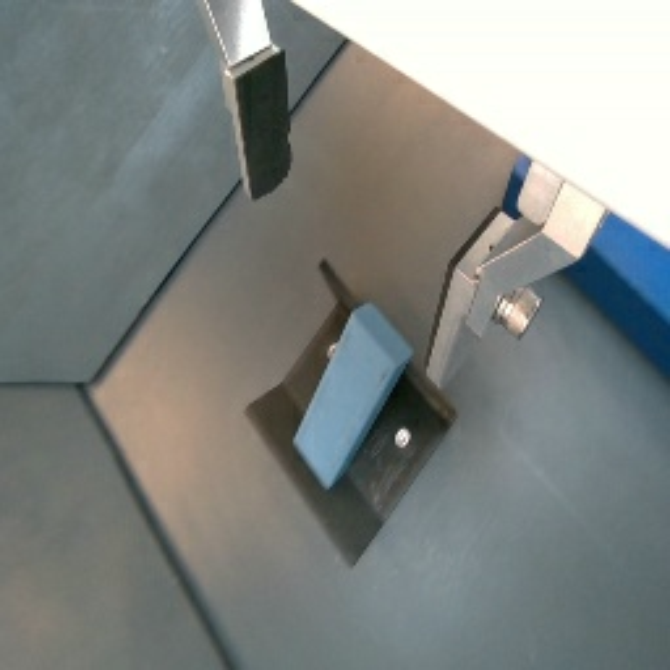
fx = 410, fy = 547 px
Prompt: camera to the surface at x=317, y=218 distance pls
Measure in m. Tell me briefly.
Response: Depth: 0.377 meters.

Prompt: depth check: the surface at x=208, y=221 beyond the surface at x=77, y=584?
Response: yes

Prompt: distance camera the surface at x=265, y=218
Measure in m. Tell me briefly.
Response: Close to 0.389 meters.

Prompt: How far from the surface at x=317, y=218 is the surface at x=208, y=221? Measure in m. Answer in a sentence.
Response: It comes to 0.112 meters.

